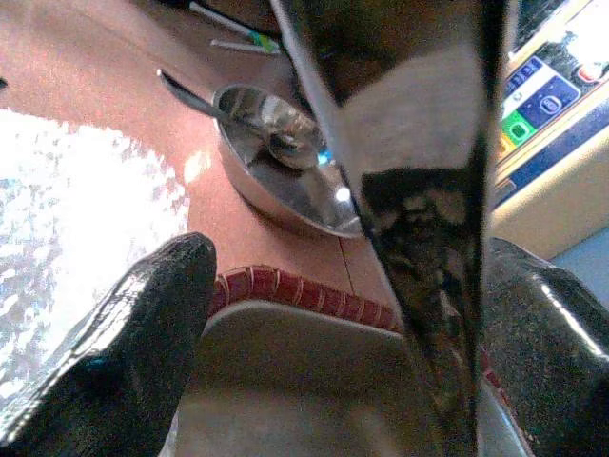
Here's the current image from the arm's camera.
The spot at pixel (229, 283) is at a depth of 217 mm.
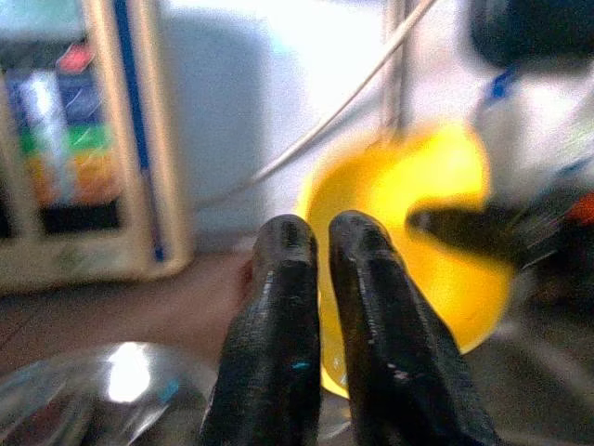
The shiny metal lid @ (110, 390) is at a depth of 234 mm.
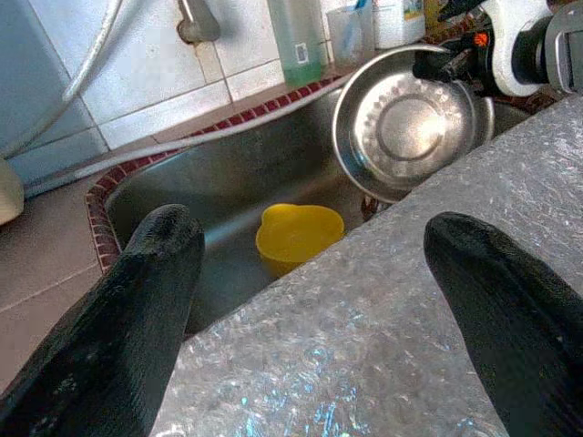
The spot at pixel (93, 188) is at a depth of 398 mm.
